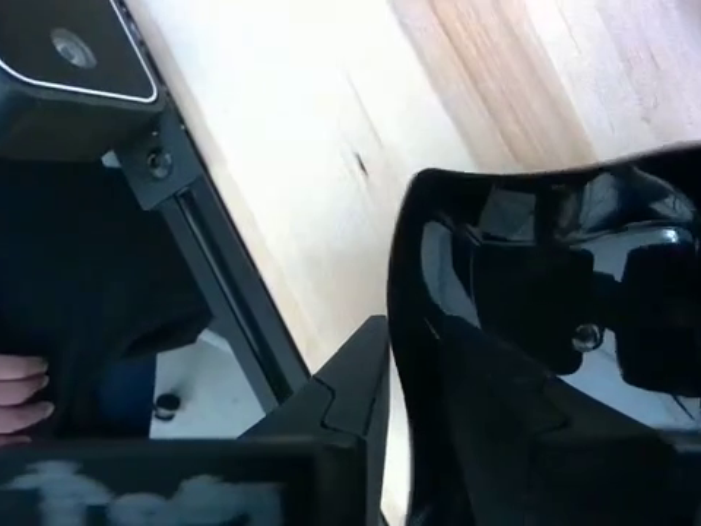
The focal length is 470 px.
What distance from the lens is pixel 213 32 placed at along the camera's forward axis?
135mm

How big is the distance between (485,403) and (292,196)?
0.083m

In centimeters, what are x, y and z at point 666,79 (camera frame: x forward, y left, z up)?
(10.5, -7.4, 4.3)

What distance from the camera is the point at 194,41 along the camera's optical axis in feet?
0.451

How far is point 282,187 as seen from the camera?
13.7 centimetres

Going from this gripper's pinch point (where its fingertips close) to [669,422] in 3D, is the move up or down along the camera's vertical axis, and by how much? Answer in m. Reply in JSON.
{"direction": "down", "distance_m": 0.023}

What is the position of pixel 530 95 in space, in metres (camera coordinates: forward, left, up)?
(0.114, -0.045, 0.041)

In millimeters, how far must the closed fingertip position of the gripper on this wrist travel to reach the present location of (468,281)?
25

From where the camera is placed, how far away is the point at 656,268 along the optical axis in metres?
0.109

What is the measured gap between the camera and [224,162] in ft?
0.462

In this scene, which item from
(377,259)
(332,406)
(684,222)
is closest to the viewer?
(332,406)

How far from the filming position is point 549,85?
11.2 cm

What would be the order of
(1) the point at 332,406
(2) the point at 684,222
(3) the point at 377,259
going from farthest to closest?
(3) the point at 377,259 > (2) the point at 684,222 > (1) the point at 332,406

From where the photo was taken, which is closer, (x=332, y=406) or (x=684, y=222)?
(x=332, y=406)

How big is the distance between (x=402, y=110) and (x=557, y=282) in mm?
60

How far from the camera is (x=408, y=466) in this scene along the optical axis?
13.7 cm

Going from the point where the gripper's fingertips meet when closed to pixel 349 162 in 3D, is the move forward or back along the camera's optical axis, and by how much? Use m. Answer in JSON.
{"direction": "forward", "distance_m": 0.021}

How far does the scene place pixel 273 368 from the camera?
0.148 metres

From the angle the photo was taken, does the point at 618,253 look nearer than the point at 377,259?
Yes

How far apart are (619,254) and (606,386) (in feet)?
0.115

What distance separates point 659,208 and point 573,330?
0.036 metres

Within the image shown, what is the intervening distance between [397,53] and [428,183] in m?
0.034

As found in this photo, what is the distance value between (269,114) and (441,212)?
5.6 centimetres

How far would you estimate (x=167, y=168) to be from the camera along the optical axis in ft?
0.467

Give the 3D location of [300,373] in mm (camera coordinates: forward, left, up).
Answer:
(144, 15, -33)

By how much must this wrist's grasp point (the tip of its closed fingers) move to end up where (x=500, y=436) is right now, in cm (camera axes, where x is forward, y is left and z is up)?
(-3.9, -0.5, -0.8)

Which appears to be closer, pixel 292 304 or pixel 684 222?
pixel 684 222
